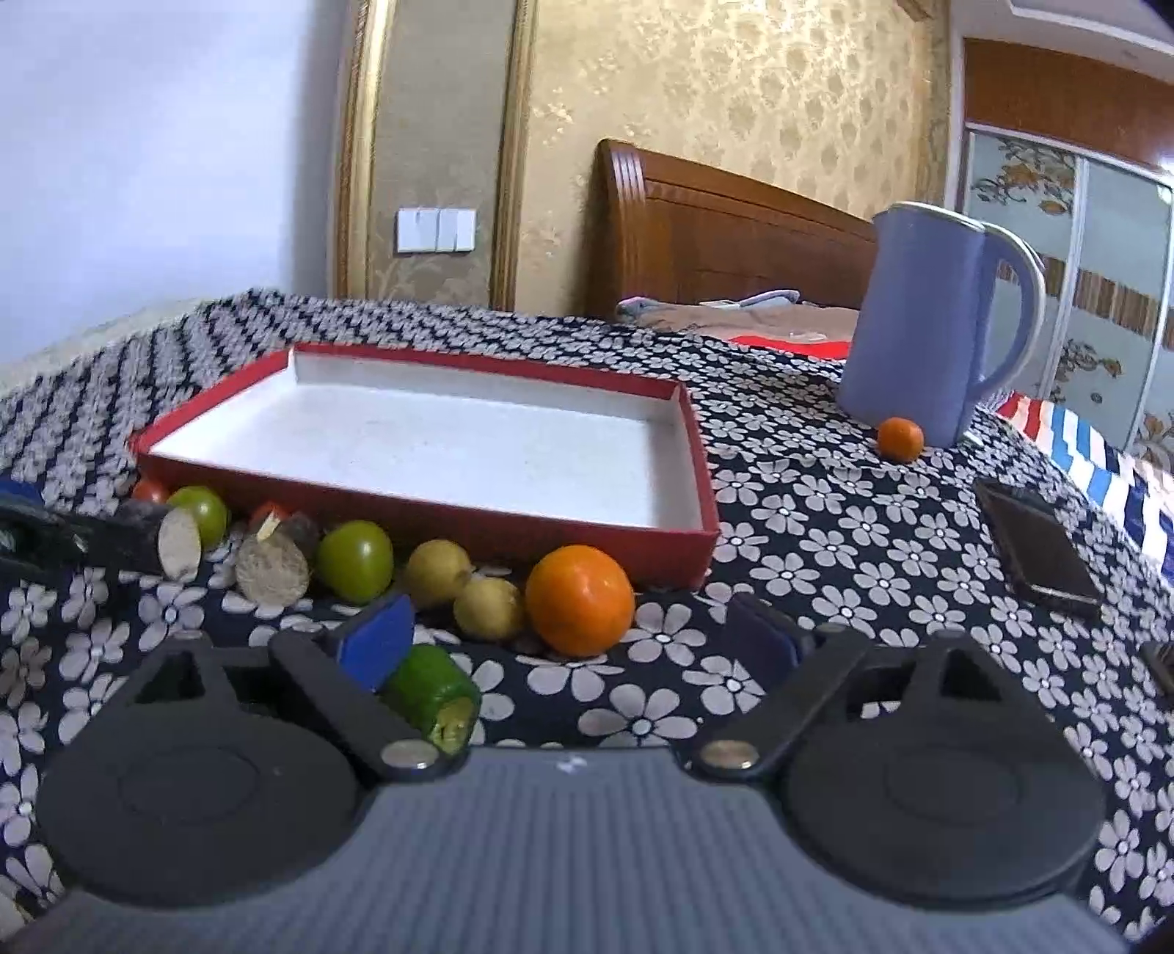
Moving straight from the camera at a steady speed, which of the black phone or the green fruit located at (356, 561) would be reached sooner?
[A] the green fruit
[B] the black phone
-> A
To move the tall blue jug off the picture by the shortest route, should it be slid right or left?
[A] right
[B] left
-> A
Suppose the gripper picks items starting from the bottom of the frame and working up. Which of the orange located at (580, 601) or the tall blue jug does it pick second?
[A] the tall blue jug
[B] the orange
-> A
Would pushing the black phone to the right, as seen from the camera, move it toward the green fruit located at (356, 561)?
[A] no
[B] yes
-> A
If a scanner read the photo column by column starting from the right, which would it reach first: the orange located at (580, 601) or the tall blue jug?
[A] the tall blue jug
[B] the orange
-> A
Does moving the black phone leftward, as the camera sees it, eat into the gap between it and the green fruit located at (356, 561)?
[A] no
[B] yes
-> B
